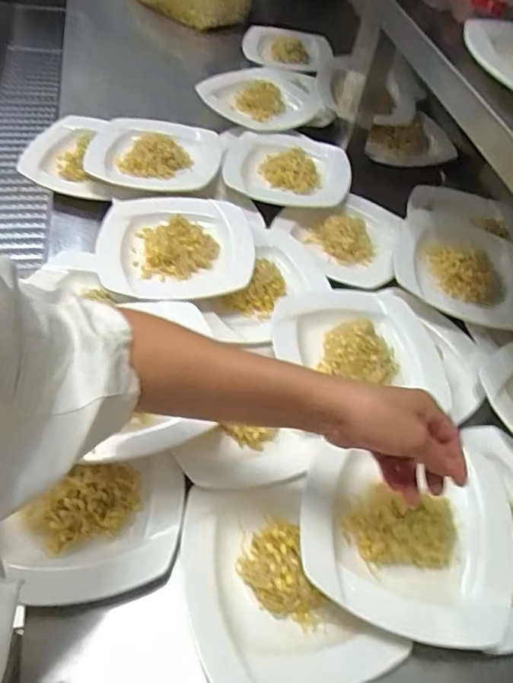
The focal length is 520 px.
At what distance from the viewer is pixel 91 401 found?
0.336m

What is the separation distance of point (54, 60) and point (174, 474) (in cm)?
203.8

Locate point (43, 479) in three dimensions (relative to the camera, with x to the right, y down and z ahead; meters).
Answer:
(-0.125, 0.081, 0.302)

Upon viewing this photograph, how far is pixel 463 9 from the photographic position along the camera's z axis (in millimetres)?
648

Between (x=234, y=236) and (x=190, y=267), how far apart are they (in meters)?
0.085

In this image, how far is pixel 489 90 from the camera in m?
0.545

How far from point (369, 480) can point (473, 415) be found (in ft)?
0.625

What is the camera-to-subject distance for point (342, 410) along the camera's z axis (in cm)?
37.4

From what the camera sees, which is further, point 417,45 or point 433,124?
point 433,124

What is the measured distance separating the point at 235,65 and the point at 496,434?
2.777 ft

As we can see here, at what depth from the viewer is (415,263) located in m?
0.746

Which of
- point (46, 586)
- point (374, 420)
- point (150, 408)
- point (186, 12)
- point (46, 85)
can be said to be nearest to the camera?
point (374, 420)

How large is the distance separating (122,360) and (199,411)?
76 millimetres

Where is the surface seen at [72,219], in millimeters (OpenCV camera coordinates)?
(-279, -185, 781)

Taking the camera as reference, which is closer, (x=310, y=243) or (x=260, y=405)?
(x=260, y=405)

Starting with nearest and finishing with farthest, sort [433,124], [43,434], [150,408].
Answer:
[43,434] → [150,408] → [433,124]

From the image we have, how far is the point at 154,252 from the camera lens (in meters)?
0.665

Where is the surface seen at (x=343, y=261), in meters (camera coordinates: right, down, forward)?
(0.132, -0.121, 0.779)

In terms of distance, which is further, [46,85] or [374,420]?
[46,85]

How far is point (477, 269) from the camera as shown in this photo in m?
0.701

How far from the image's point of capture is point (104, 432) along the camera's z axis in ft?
1.189

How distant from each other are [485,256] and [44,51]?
2017 mm

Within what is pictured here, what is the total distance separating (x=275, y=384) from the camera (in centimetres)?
38.3
